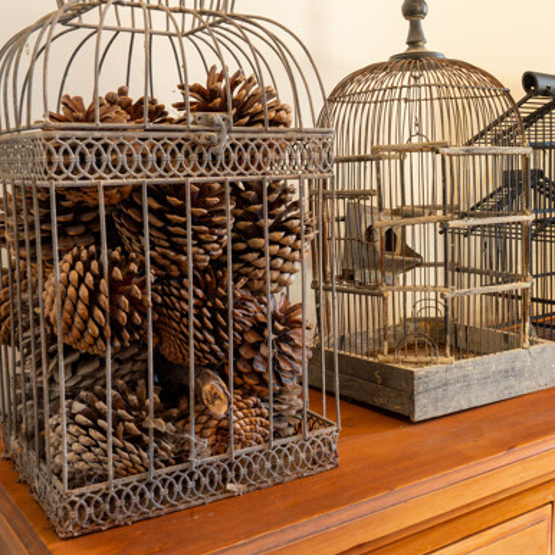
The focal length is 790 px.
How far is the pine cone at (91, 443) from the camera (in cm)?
63.5
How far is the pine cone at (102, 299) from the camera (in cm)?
63.1
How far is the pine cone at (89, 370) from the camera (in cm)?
68.1
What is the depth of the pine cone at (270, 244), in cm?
70.3
